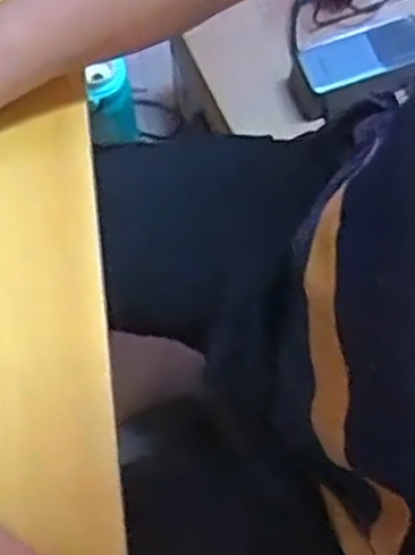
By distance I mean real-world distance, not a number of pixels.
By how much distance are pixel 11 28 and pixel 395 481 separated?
32.5cm

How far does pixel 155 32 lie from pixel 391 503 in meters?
0.29

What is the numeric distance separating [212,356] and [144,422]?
66 mm

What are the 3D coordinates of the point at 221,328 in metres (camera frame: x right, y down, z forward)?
(0.010, 0.036, 0.585)

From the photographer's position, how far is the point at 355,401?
411 mm

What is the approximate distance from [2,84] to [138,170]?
154 millimetres

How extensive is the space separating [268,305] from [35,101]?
0.692ft

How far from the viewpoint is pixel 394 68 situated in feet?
2.60

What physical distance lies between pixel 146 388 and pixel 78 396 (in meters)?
0.06

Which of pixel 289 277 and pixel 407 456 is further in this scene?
pixel 289 277

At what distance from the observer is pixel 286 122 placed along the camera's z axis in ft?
2.78

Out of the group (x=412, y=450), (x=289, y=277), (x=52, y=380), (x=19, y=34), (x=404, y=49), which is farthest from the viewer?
(x=404, y=49)

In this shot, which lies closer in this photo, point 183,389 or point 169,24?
point 169,24

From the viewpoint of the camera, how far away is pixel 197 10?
0.48 m

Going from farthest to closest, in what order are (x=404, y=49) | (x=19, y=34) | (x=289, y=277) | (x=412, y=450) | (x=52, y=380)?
(x=404, y=49)
(x=289, y=277)
(x=52, y=380)
(x=19, y=34)
(x=412, y=450)

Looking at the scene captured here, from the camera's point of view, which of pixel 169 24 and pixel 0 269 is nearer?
pixel 169 24

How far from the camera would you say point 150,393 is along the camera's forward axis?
0.57 m

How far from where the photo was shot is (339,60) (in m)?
0.79

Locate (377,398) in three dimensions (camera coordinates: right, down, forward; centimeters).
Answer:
(7.9, 5.7, 39.2)

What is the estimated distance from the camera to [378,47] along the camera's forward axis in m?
0.80

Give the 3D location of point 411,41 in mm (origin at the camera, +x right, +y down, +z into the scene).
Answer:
(195, -226, 793)

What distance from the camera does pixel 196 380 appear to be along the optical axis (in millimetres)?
573

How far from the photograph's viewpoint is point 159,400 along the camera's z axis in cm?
56.4
